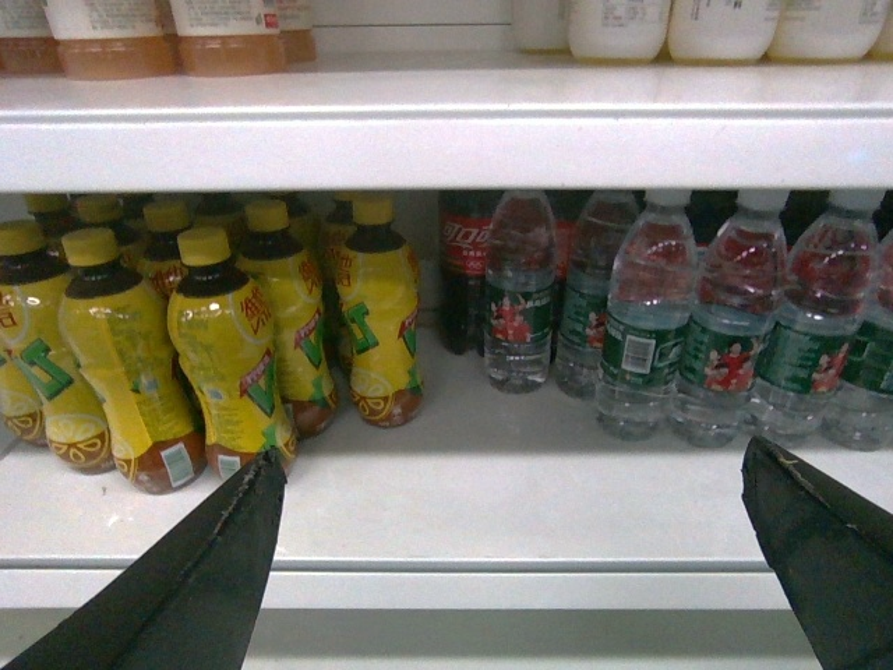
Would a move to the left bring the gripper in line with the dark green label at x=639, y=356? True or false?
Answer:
false
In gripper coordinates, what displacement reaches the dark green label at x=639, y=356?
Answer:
0.139 m right, 0.161 m down and 0.307 m forward
